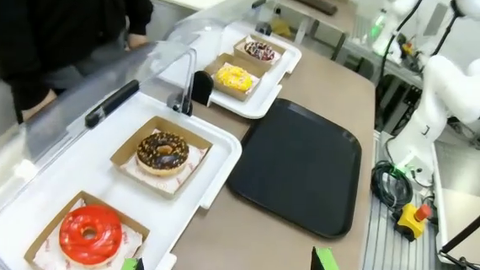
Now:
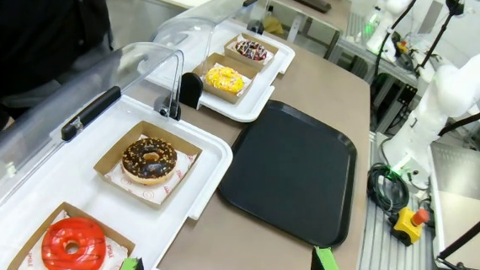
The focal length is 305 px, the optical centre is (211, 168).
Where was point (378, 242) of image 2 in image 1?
[382, 237]
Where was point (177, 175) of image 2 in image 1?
[189, 167]
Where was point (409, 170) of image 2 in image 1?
[413, 168]
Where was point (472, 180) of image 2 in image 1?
[475, 178]
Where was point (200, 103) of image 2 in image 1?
[211, 100]
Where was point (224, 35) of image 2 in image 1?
[233, 35]
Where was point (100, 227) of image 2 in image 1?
[116, 214]
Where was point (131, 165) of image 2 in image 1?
[146, 157]
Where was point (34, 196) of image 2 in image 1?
[52, 185]
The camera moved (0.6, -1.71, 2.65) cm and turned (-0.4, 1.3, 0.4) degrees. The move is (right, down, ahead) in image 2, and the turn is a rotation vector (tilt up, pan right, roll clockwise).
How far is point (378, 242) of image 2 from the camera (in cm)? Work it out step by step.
Same point in image 1: (382, 237)
Lens distortion: too large to triangulate
Depth by eye ≈ 70.4 cm
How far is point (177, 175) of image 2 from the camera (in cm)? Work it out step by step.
Same point in image 1: (189, 167)
Lens distortion: small
Without the rotation = (189, 167) rotated by (0.4, -1.3, -0.4) degrees = (182, 165)
Parallax in y = 165 − 175 = -10 px
Pixels from centre = 165 − 168 = -3 px
Depth = (focal length × move down − pixels from centre × move ahead) ÷ parallax = (305 × (-1.71) − (-3) × 2.65) ÷ (-10) = (-521.55 − (-7.95)) ÷ (-10) = -513.6 ÷ (-10) = 51.4 cm
